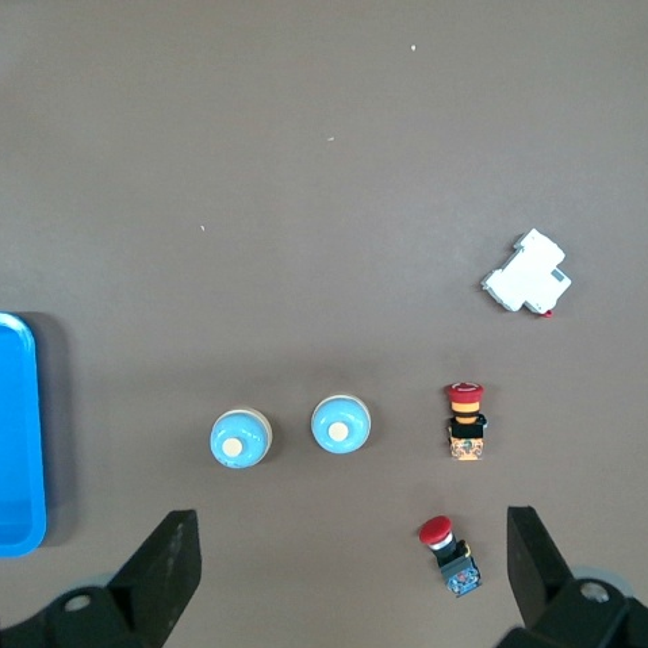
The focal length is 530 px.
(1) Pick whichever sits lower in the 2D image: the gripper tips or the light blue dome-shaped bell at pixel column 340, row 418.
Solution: the gripper tips
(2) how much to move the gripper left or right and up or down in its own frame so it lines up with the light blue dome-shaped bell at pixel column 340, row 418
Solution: 3.4cm left, then 7.6cm down
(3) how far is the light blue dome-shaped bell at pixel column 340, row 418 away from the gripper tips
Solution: 37.3cm
